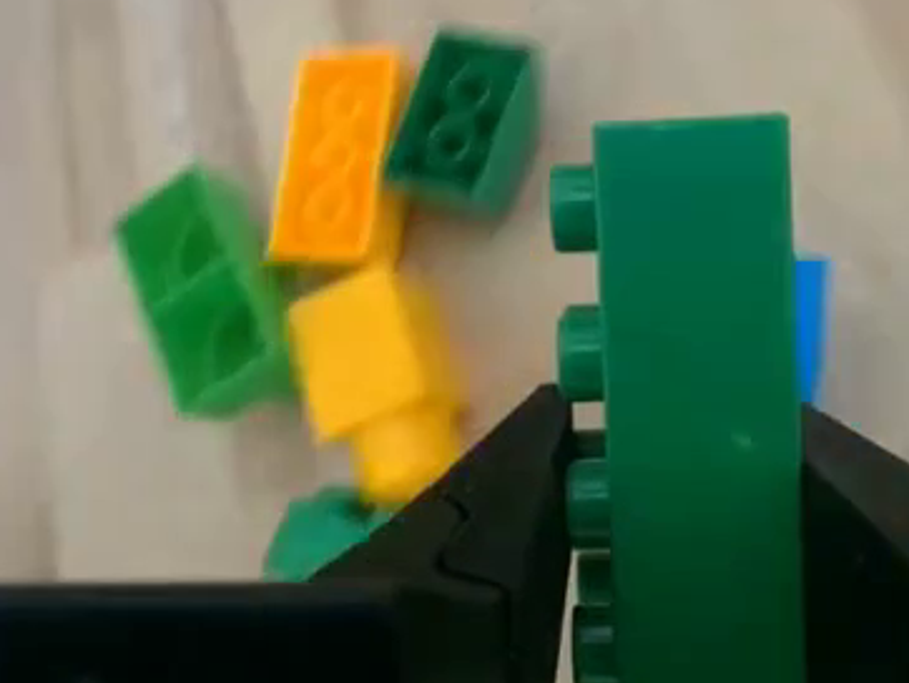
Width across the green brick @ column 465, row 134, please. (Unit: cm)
The estimated width of the green brick @ column 465, row 134 is 3.7 cm.

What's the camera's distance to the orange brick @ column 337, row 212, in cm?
In this image, the depth of the orange brick @ column 337, row 212 is roughly 23.1 cm.

